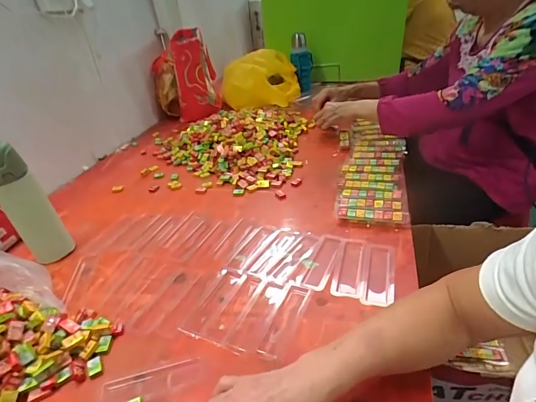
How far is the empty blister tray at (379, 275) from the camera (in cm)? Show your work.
Endpoints: (381, 245), (376, 306)
Real size ≈ 9.9 cm
Size in pixels = √((381 − 376)² + (306 − 245)²) = 61 px
Focal length ≈ 340 px
Depth = focal length × real size / size in pixels = 340 × 9.9 / 61 = 55.2 cm
